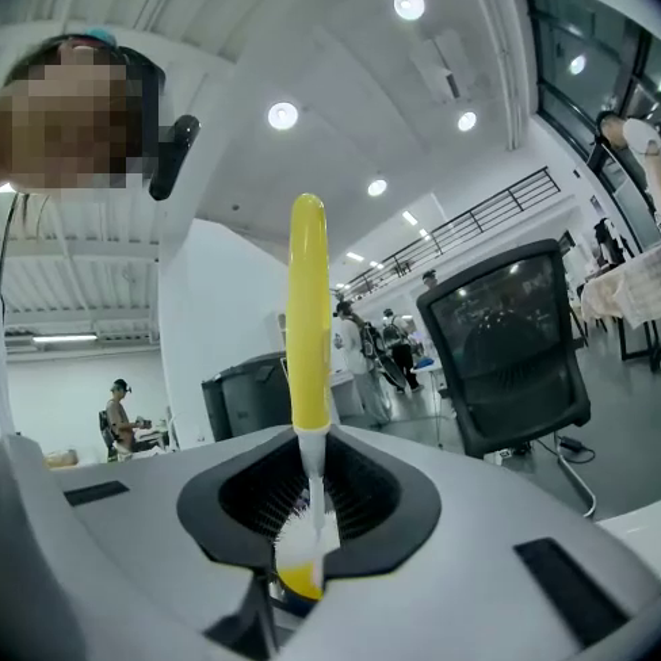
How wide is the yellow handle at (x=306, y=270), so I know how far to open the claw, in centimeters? 1.7 centimeters
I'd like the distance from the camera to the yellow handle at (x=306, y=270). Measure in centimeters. 8.1 centimeters
